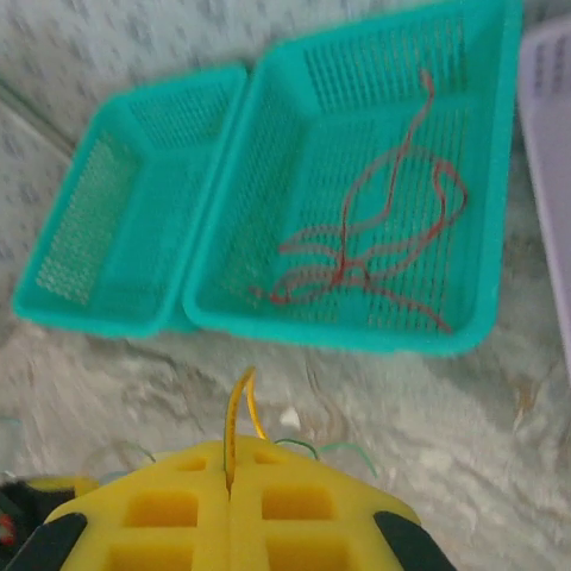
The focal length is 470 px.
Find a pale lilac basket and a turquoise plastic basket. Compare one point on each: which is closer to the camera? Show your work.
Pale lilac basket: pixel (562, 54), depth ≈ 40.7 cm
Turquoise plastic basket: pixel (334, 98), depth ≈ 55.9 cm
Depths: 40.7 < 55.9
Answer: pale lilac basket
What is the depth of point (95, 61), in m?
0.669
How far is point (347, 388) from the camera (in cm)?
43.9
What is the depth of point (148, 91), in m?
0.633
